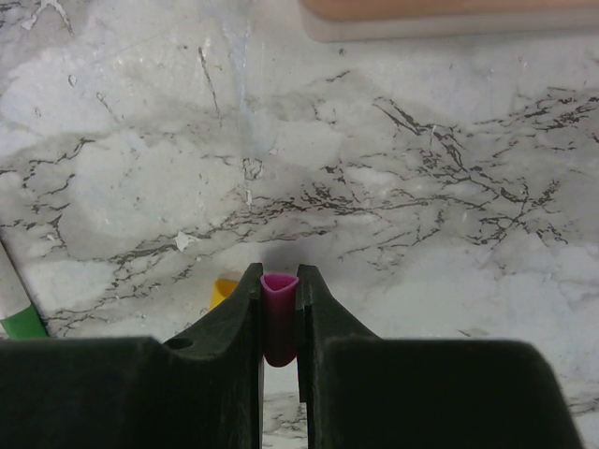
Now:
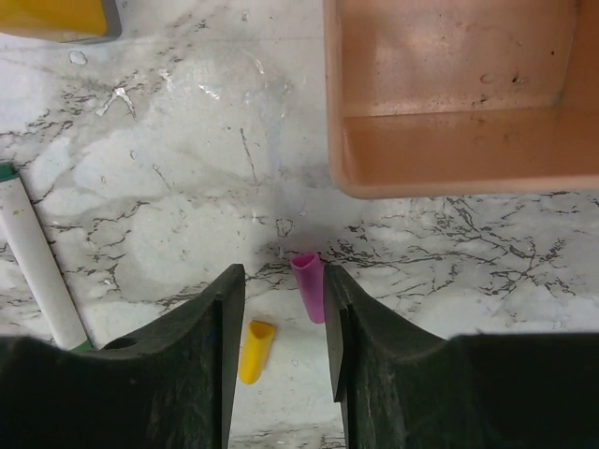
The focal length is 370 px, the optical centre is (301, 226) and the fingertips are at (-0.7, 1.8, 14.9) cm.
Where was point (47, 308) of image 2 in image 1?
out of view
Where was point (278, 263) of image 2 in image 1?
[246, 211]
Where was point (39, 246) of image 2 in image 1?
out of view
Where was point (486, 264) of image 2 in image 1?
[475, 209]
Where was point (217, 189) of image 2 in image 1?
[174, 123]
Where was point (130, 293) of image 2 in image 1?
[78, 250]
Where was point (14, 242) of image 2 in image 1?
out of view
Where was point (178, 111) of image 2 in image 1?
[123, 25]
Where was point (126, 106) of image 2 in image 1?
[60, 17]
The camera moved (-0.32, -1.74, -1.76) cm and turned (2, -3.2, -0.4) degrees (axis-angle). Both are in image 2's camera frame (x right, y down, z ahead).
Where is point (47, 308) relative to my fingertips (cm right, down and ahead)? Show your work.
Match in image 1: out of view, so can't triangulate
Depth by eye ≈ 17.0 cm
Right of the camera ≈ -11.9 cm
Down from the camera ≈ 3.9 cm
From the fingertips = (right, down, depth) − fingertips = (-11.9, 3.9, 17.0) − (-0.7, 1.8, 14.9) = (-11.2, 2.1, 2.1) cm
Would the fingertips close on that exact spot? no
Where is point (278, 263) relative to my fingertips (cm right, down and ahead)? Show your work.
Match in image 1: (246, 211)
Lens distortion: small
Without the rotation = (246, 211) rotated by (-2, 3.2, 0.4) degrees = (267, 224)
Parallax in y = 224 − 263 = -39 px
Pixels from centre = 224 − 226 = -2 px
Depth = (focal length × move down − pixels from centre × move ahead) / parallax = (370 × (-1.74) − (-2) × (-1.76)) / (-39) = (-643.8 − 3.52) / (-39) = -647.32 / (-39) = 16.6 cm
Right of the camera = (x − centre x) × depth / focal length = (278 − 301) × 16.6 / 370 = -1.0 cm
Down from the camera = (y − centre y) × depth / focal length = (263 − 226) × 16.6 / 370 = 1.7 cm
From the fingertips = (right, down, depth) − fingertips = (-1.0, 1.7, 16.6) − (-0.7, 1.8, 14.9) = (-0.3, -0.1, 1.7) cm
Would the fingertips close on that exact spot? maybe
